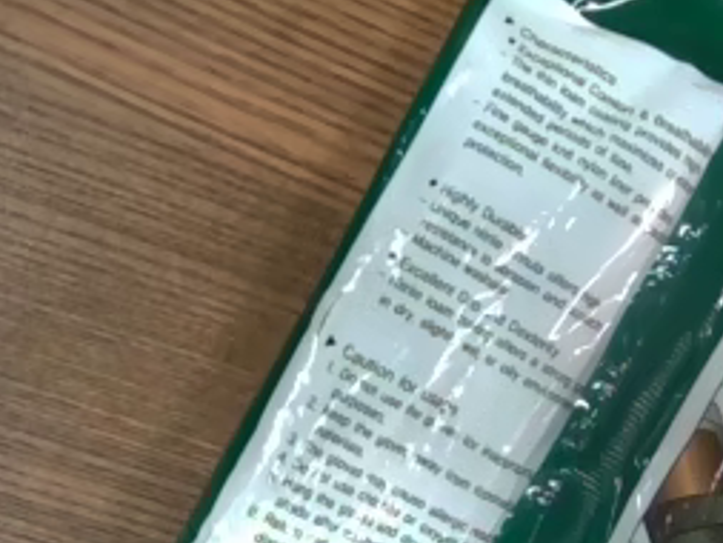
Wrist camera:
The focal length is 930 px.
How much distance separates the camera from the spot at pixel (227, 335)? Approx. 17.6 centimetres
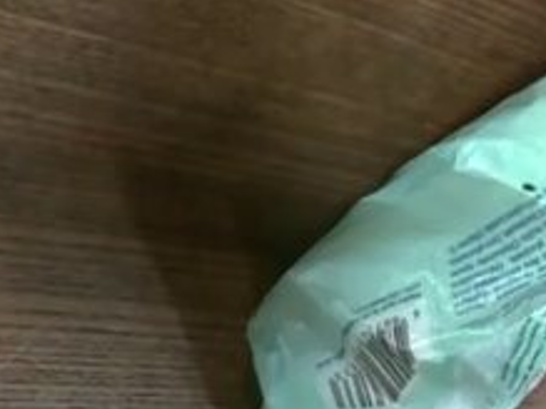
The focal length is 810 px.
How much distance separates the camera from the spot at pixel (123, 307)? Approx. 15.0 centimetres
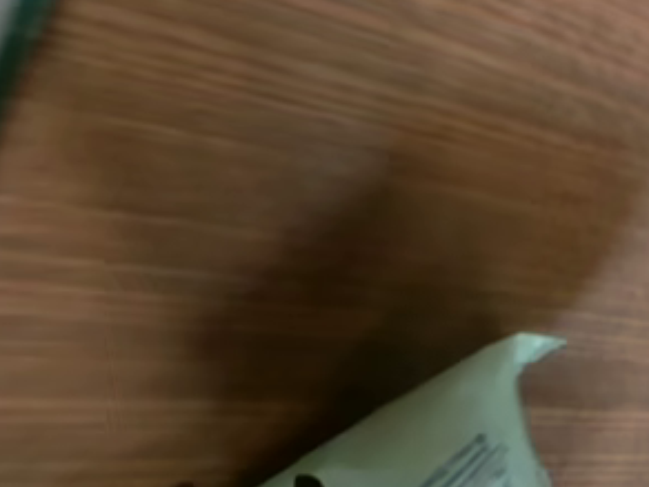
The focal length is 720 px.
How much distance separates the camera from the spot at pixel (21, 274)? Approx. 11.2 centimetres
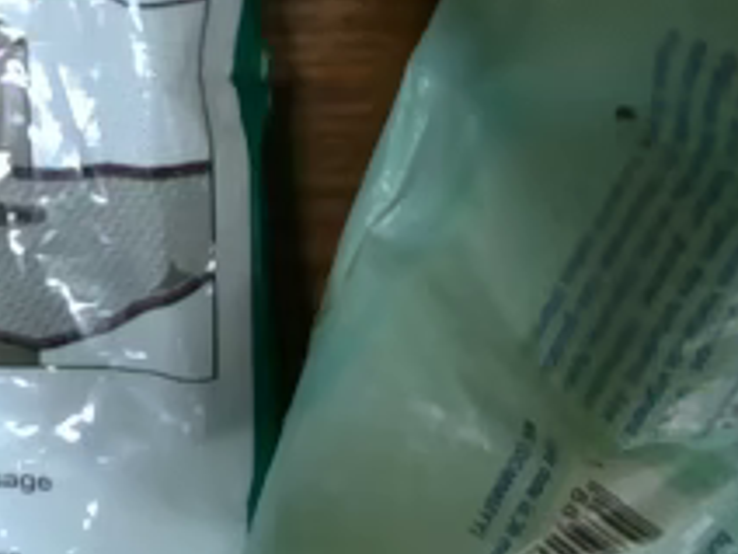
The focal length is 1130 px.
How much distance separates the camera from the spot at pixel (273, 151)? Approx. 12.0 centimetres
